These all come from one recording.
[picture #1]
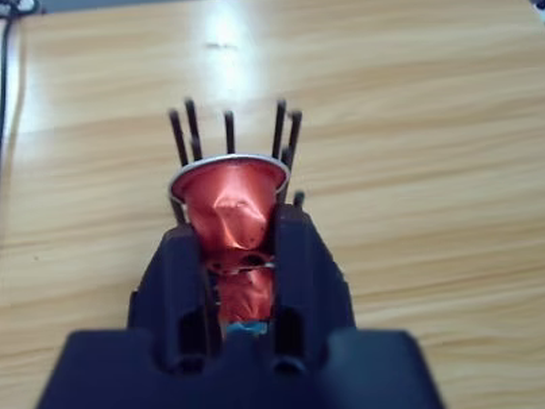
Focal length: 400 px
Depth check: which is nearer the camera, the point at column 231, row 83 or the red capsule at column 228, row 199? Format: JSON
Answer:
{"estimate": "red capsule at column 228, row 199"}
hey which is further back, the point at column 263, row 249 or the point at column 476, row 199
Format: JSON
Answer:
{"estimate": "point at column 476, row 199"}
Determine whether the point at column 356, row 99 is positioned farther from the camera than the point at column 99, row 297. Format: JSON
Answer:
{"estimate": true}
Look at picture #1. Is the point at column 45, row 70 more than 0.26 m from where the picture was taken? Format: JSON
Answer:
{"estimate": true}
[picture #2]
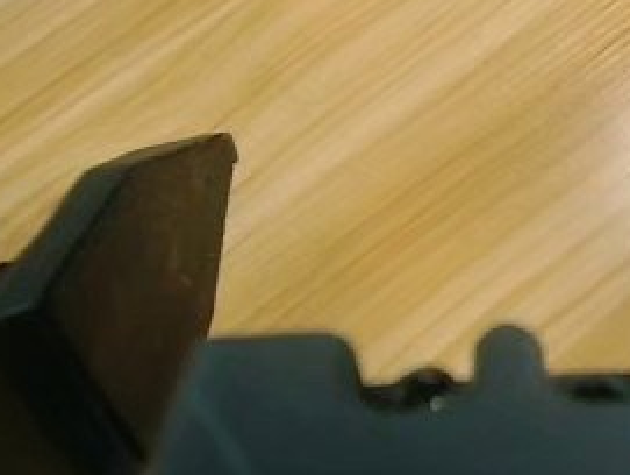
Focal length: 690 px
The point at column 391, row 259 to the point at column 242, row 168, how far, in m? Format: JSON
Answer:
{"estimate_m": 0.080}
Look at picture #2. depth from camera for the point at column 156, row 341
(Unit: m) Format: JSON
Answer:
{"estimate_m": 0.105}
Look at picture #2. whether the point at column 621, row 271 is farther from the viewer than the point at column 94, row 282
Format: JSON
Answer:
{"estimate": true}
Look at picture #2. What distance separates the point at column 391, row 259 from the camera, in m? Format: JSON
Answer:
{"estimate_m": 0.319}
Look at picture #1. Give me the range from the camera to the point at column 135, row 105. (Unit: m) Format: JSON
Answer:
{"estimate_m": 0.394}
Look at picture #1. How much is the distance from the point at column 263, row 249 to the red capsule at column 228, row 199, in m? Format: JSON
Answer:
{"estimate_m": 0.018}
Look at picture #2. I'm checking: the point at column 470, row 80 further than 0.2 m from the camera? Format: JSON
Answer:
{"estimate": true}
